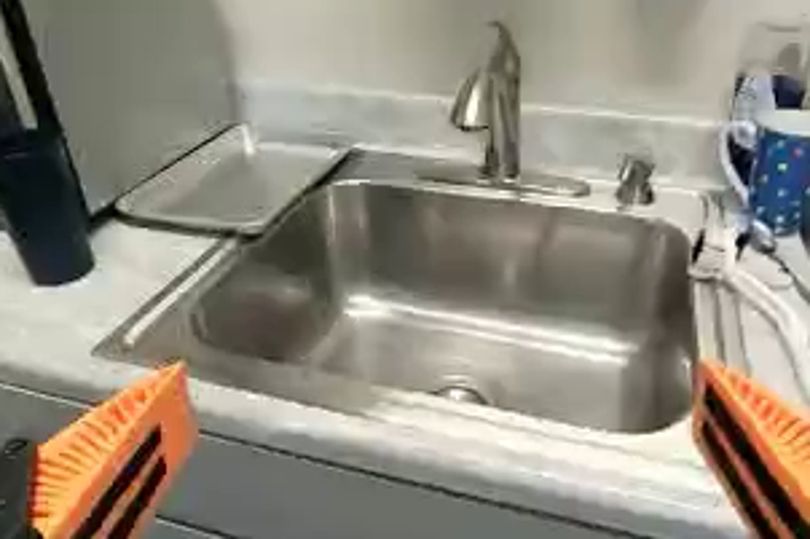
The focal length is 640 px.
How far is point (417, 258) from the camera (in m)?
0.96
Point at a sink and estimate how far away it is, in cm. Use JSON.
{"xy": [454, 296], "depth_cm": 95.8}
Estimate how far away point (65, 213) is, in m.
0.73
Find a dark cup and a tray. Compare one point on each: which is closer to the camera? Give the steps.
Dark cup: at (33, 205), depth ≈ 70.8 cm
Tray: at (229, 181), depth ≈ 93.8 cm
Comparison: 70.8 < 93.8
Closer to the camera: dark cup
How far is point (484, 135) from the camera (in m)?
0.97
